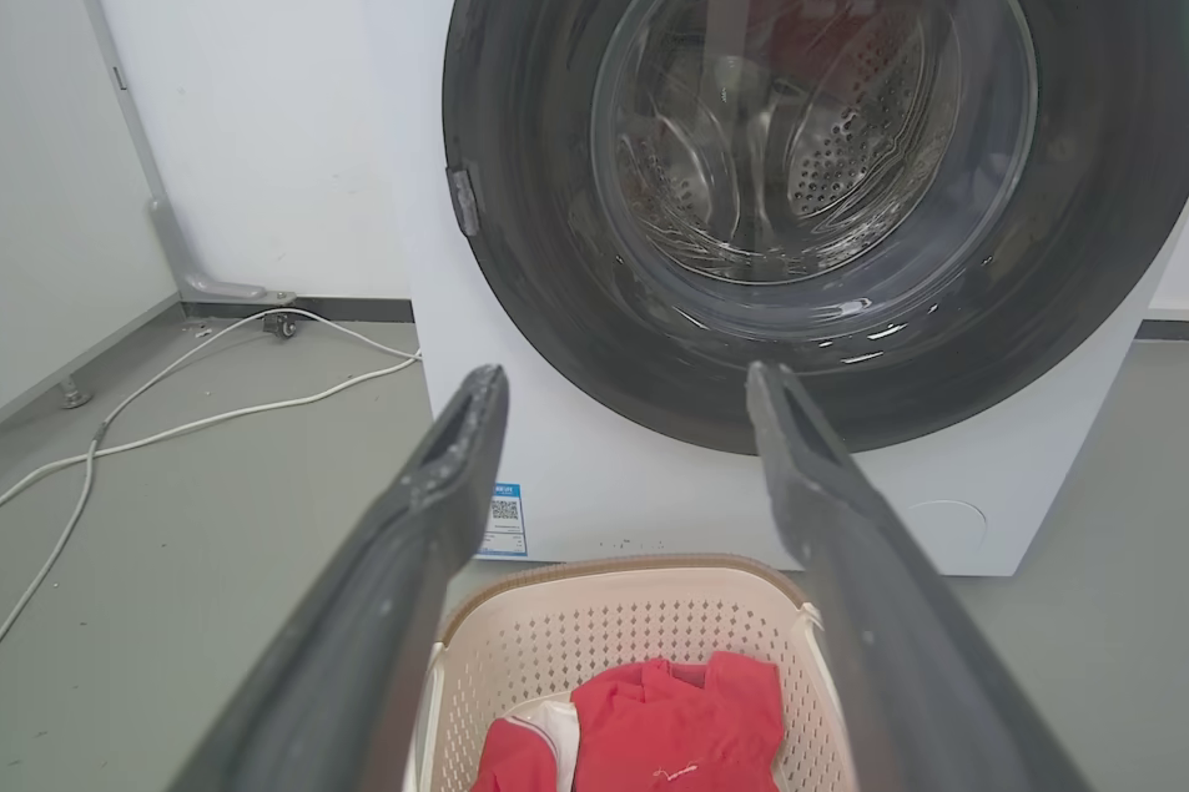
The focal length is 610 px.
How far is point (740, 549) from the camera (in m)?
0.666
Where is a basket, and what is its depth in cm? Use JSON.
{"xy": [565, 621], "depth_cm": 54.6}
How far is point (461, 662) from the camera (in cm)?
48.2
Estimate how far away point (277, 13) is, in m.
0.951
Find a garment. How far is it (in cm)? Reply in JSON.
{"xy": [681, 721], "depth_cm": 48.5}
